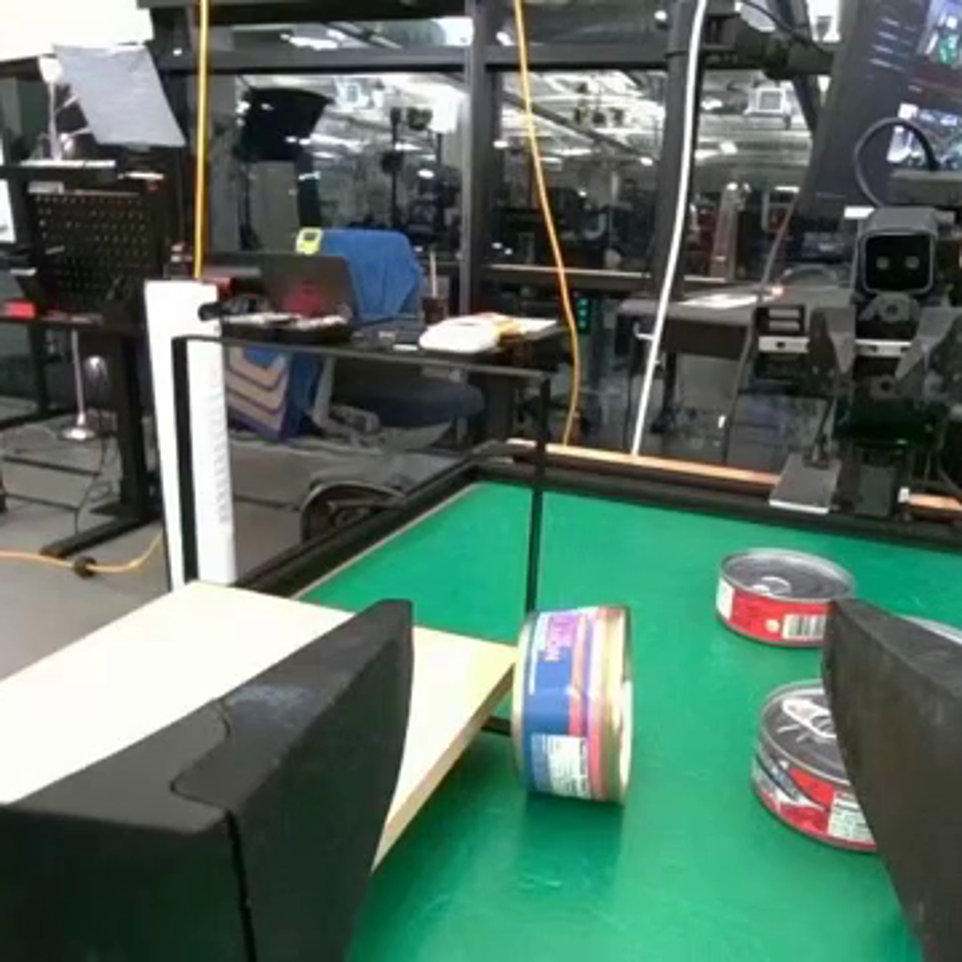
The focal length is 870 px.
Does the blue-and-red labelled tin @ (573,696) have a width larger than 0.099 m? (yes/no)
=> No.
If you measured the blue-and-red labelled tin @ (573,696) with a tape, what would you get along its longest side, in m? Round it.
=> 0.08 m.
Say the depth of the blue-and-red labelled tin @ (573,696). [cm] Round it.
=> 34 cm.
